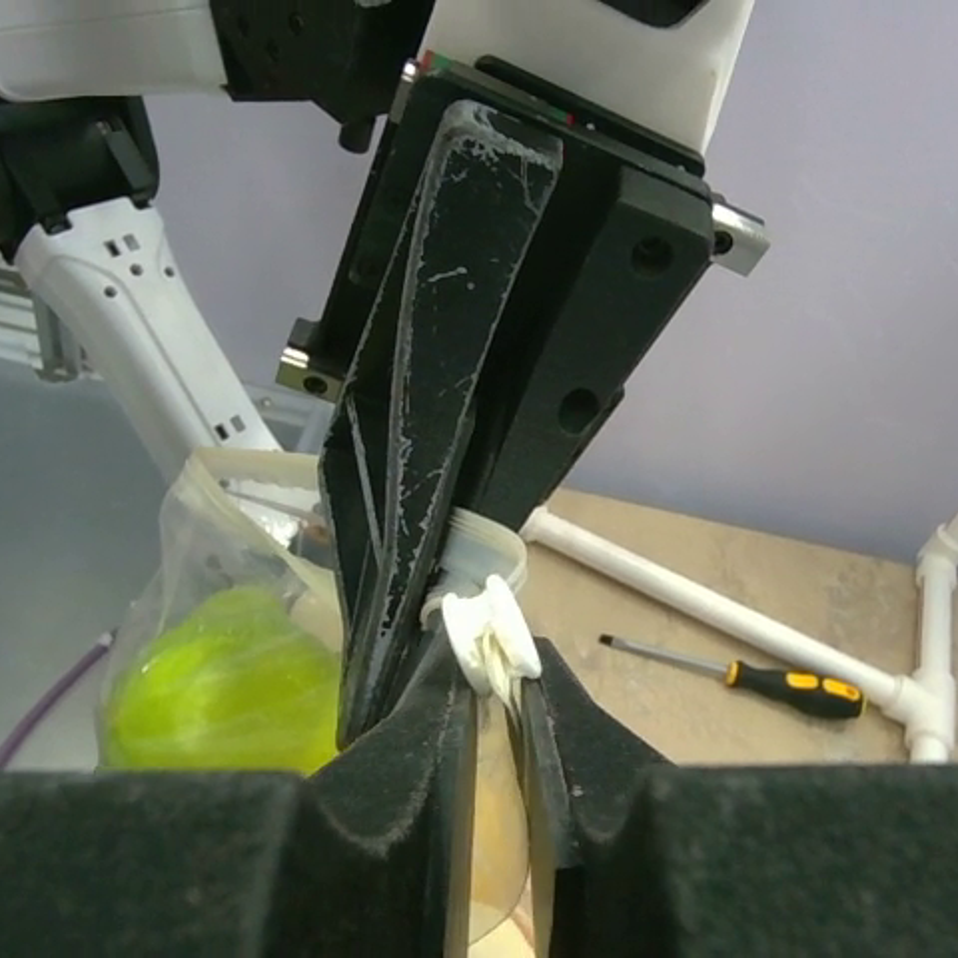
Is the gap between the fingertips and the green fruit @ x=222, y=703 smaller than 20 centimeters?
Yes
